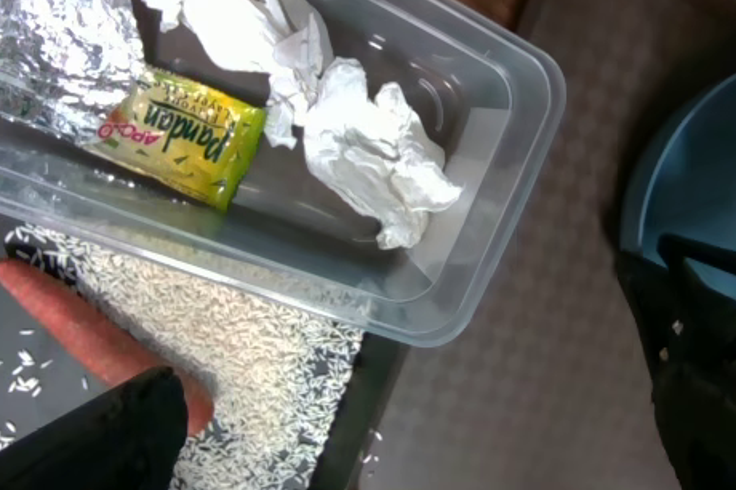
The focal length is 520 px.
**Left or right: where is the foil wrapper located at (58, 69) relative to the jaws? Answer in a sentence.**
To line up with the foil wrapper located at (58, 69), the gripper must shift left.

**From the camera, how far is the foil wrapper located at (58, 69)? I need it in m. Answer in a sentence.**
The depth of the foil wrapper located at (58, 69) is 0.239 meters.

